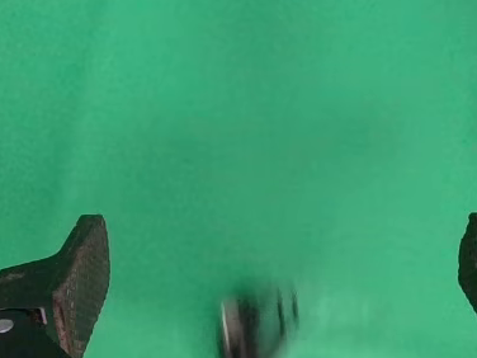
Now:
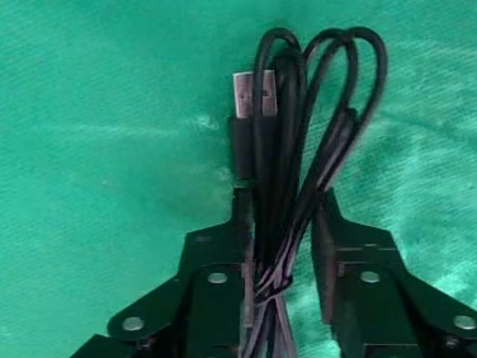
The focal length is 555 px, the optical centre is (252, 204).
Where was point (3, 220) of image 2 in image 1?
out of view
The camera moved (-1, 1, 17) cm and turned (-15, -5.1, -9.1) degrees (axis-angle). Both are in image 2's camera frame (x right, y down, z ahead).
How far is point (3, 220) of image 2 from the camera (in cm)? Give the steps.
Match in image 1: out of view, so can't triangulate
Depth by eye ≈ 16.2 cm
